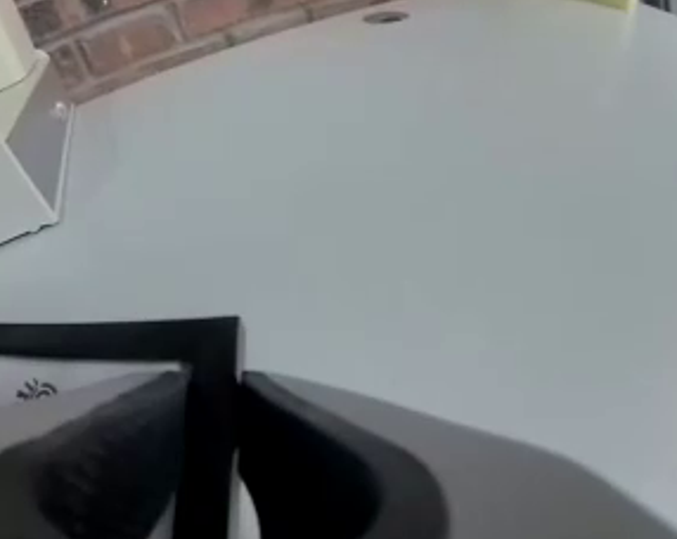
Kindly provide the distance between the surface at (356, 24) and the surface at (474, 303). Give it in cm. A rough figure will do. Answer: 39
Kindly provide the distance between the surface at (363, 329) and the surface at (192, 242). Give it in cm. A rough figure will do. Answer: 10
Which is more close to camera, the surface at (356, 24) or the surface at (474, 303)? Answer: surface at (474, 303)
